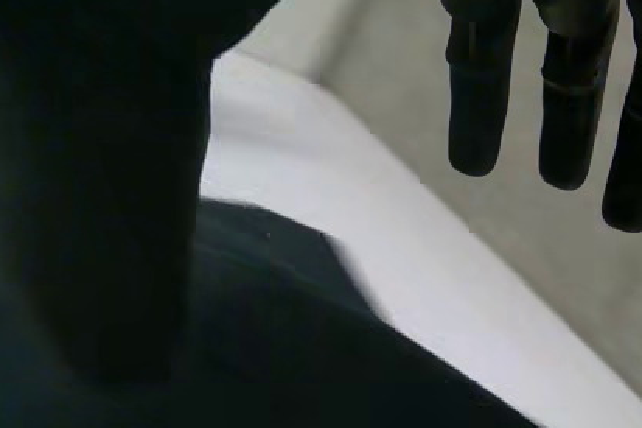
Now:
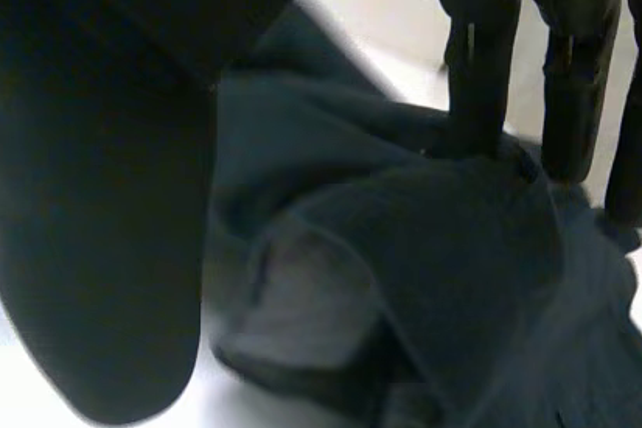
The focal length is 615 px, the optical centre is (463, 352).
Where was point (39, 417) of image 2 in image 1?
out of view
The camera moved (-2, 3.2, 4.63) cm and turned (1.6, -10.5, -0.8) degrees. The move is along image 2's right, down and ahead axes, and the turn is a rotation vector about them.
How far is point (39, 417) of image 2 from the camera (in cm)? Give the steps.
Match in image 1: out of view, so can't triangulate
Depth: about 19.7 cm
